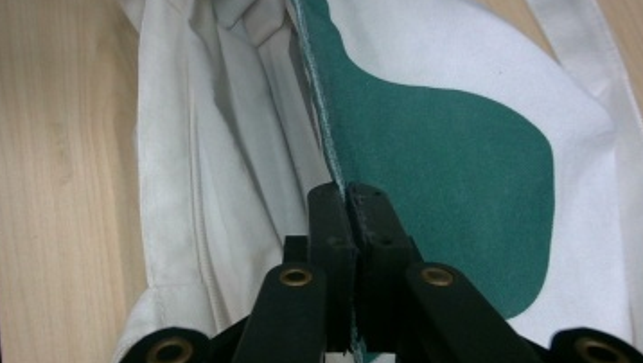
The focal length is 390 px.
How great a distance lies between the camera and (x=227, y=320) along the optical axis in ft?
0.590

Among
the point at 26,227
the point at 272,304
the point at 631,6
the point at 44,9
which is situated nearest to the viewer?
the point at 272,304

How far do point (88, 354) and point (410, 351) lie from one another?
0.180 meters

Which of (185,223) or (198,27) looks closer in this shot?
(185,223)

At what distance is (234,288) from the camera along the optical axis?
0.183m

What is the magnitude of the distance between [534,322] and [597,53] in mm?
229

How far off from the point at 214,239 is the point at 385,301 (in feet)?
0.410

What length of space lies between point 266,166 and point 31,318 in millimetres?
139

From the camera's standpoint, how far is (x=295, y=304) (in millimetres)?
65

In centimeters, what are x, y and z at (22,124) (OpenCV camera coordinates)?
(-17.1, -3.2, 21.7)

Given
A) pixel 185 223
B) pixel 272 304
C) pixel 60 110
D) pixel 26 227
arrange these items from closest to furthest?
pixel 272 304, pixel 185 223, pixel 26 227, pixel 60 110

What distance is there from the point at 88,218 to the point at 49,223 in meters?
0.019

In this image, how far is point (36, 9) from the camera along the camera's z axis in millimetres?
243

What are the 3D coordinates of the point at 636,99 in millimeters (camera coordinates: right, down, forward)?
(261, -68, 331)

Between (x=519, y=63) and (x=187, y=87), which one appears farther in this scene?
(x=519, y=63)

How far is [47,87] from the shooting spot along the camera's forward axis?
22.7cm

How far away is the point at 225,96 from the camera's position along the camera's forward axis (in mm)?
216

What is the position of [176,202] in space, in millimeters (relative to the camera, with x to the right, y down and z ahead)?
(-67, 10, 179)

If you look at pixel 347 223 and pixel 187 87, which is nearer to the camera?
pixel 347 223

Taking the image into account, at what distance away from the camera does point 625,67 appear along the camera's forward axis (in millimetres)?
342

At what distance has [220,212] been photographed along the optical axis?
190 mm

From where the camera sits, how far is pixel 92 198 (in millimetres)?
210

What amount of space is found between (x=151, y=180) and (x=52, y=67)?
0.124 m
